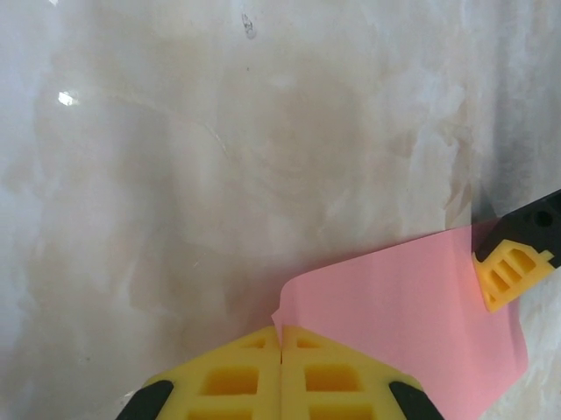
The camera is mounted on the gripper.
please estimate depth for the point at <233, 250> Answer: Roughly 9.7 cm.
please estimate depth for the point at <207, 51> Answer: Roughly 8.5 cm.
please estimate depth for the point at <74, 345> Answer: Roughly 7.9 cm.
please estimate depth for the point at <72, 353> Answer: Roughly 7.9 cm.
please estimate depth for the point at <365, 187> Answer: Roughly 12.1 cm.
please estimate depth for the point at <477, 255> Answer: Roughly 16.0 cm.
